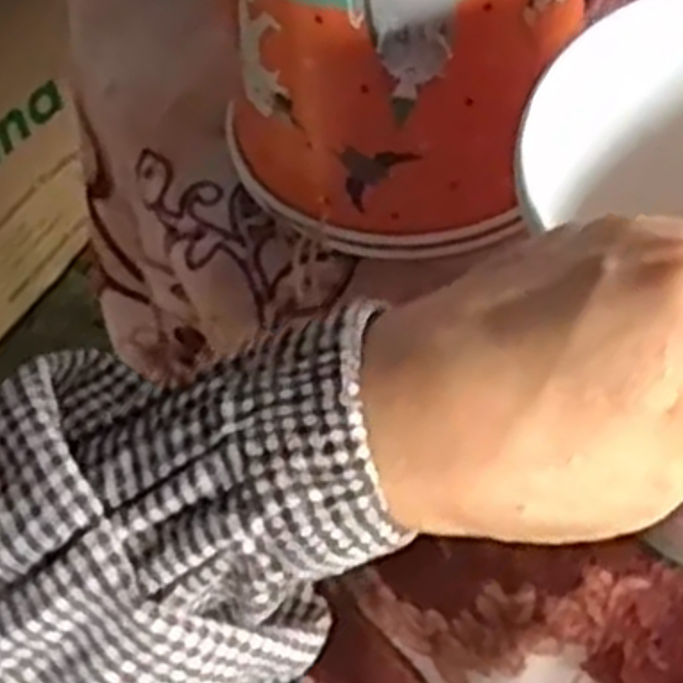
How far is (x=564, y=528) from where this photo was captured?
25.9cm

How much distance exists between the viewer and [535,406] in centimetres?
24.9

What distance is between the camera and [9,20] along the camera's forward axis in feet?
4.298

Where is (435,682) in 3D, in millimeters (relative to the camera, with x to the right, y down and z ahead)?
(37, 132, 503)

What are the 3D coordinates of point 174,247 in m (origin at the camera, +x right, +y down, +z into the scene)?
(-0.070, -0.040, 0.536)

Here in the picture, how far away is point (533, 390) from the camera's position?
24.9 cm

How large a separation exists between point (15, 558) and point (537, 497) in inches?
4.20

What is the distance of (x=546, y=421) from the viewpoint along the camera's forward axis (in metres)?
0.249

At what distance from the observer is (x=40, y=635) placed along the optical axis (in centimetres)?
27.2

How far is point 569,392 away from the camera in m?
0.249

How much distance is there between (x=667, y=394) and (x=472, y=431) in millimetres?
41

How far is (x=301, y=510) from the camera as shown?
0.252m

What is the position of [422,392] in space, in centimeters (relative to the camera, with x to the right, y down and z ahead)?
(1.6, 1.0, 25.2)

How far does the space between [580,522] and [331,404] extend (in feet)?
0.188

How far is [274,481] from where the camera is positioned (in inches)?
9.92

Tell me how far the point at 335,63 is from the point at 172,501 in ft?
0.769
